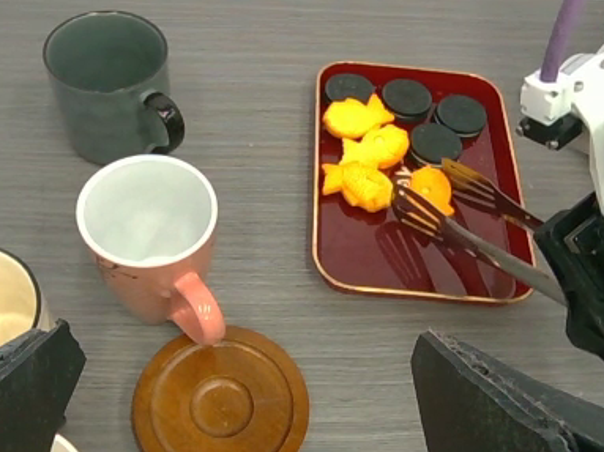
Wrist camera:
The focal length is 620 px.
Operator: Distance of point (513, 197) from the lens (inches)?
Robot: Looks like 20.4 inches.
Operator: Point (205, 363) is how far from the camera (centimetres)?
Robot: I'd estimate 39.1 centimetres.
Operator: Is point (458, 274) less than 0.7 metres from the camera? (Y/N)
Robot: Y
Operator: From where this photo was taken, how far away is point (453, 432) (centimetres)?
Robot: 12.3 centimetres from the camera.
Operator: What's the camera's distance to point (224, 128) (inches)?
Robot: Estimated at 21.2 inches.
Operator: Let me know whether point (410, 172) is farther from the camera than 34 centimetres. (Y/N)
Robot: Y
